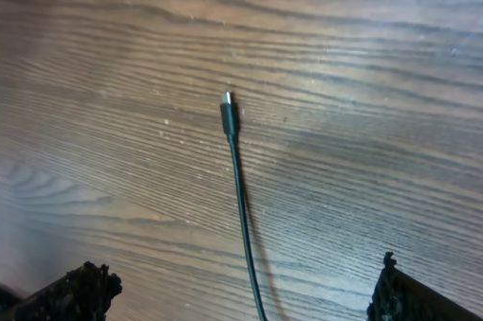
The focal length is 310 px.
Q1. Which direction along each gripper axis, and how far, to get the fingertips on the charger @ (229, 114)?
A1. left 0.4in, then up 0.8in, then forward 4.9in

